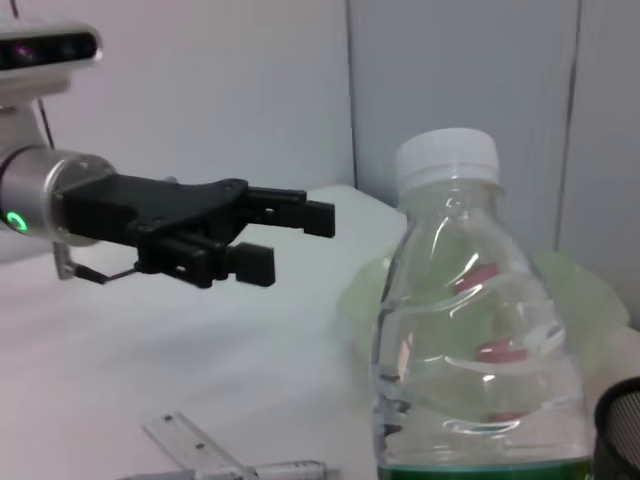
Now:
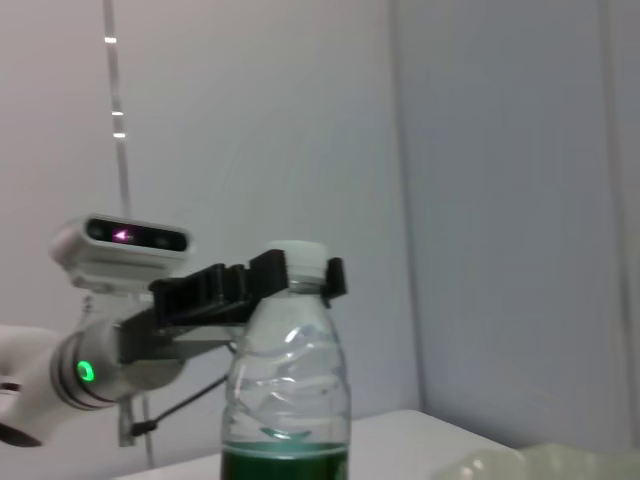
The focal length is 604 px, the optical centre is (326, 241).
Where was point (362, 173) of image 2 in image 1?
out of view
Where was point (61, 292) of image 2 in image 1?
out of view
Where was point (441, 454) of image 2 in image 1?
[365, 236]
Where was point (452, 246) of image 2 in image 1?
[395, 15]
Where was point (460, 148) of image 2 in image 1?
out of view
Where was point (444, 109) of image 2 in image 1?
out of view
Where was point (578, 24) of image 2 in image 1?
out of view
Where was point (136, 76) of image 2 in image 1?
out of view
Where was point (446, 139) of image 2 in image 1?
out of view
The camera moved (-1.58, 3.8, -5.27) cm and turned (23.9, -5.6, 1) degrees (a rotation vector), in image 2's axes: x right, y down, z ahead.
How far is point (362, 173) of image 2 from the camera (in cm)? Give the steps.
Same point in image 1: out of view, so can't triangulate
Depth by eye ≈ 91.4 cm
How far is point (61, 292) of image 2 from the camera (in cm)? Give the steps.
Same point in image 1: out of view, so can't triangulate
Depth by eye ≈ 75.5 cm
